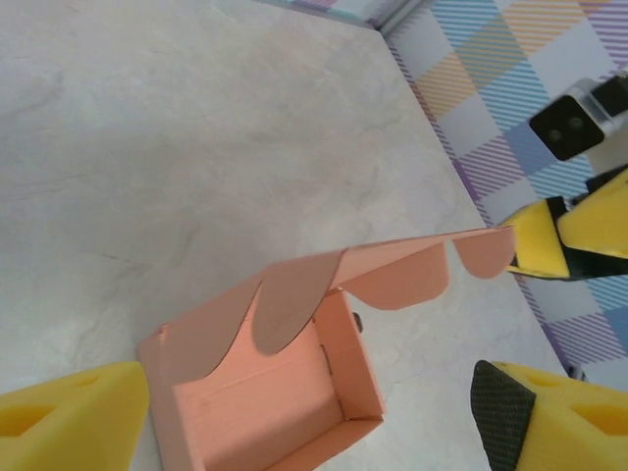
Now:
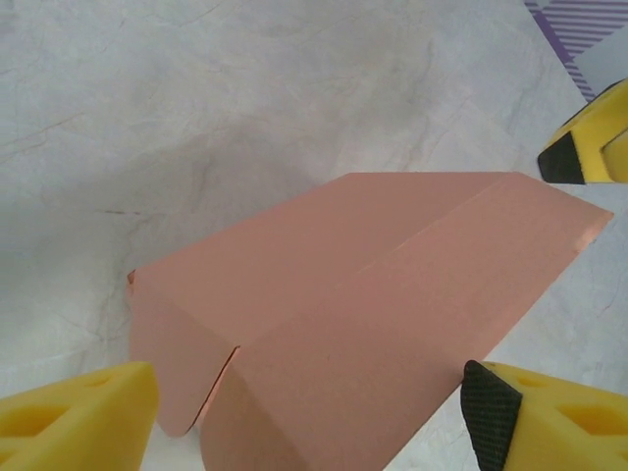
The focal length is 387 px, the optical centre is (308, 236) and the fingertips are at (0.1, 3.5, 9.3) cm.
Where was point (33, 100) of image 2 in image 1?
[61, 154]
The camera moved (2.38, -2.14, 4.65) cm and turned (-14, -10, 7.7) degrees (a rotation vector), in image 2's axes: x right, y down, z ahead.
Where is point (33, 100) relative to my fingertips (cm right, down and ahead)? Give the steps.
Match in image 1: (61, 154)
Lens distortion: small
Without the rotation = (61, 154) rotated by (14, 10, -7.7) degrees = (119, 91)
Shift in x = 119 - 33 = 86 px
Pixels from centre = 119 - 308 = -189 px
Depth = (focal length * move right - pixels from centre * move ahead) / shift = (387 * 2.38 - (-189) * 4.65) / 86 = (921.06 - (-878.85)) / 86 = 1799.91 / 86 = 20.9 cm
Right of the camera ~ -15.1 cm
Down from the camera ~ -7.5 cm
From the fingertips = (right, down, depth) - fingertips = (-15.1, -7.5, 20.9) - (0.1, 3.5, 9.3) = (-15.2, -11.0, 11.6) cm
Between the fingers? no
